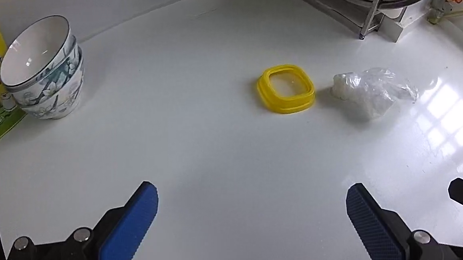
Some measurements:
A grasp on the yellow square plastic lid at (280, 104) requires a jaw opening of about 0.071 metres.
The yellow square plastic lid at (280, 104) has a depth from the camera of 0.293 metres.
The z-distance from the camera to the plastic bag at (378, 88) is 0.288 metres.
